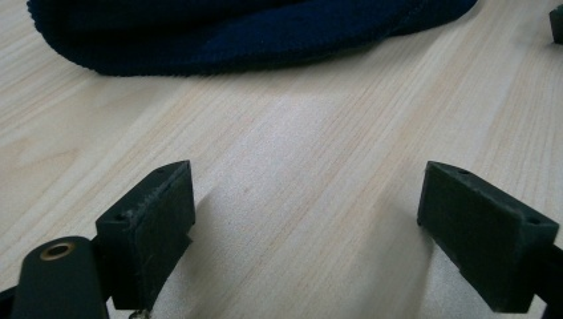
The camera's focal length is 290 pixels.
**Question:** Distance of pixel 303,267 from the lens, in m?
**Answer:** 0.096

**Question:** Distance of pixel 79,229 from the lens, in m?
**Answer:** 0.101

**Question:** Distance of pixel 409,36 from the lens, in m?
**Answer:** 0.150

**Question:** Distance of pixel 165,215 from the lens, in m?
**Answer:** 0.072

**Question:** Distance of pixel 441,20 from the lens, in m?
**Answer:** 0.152

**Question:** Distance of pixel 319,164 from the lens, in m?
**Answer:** 0.114

